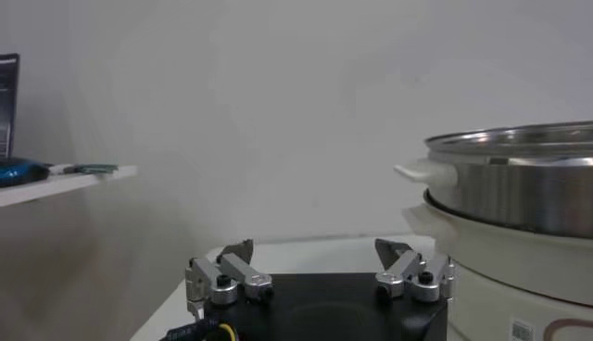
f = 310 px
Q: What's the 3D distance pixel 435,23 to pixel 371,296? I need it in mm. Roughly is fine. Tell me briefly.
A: Looks like 613 mm.
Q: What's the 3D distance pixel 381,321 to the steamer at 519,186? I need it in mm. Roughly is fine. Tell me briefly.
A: Looks like 190 mm.
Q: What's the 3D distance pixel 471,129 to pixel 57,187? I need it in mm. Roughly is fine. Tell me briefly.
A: Looks like 722 mm.
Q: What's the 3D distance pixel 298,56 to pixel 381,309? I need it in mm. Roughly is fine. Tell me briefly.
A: Looks like 576 mm.
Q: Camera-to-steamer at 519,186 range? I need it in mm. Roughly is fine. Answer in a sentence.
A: It's about 247 mm away.
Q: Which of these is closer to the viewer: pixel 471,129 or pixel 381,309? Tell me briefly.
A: Pixel 381,309, it seems.
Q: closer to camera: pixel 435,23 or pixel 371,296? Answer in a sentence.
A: It looks like pixel 371,296 is nearer.
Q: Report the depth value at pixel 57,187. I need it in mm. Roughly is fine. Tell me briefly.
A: Approximately 414 mm.
